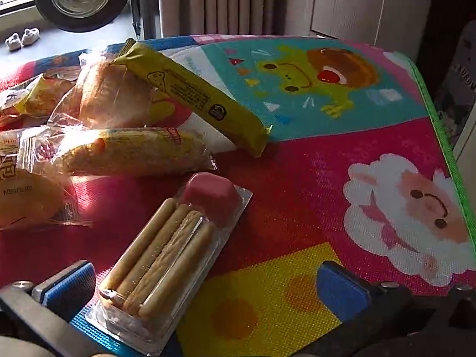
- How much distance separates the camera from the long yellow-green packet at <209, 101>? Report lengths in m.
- around 0.246 m
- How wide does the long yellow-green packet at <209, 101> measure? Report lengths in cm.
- around 2.4 cm
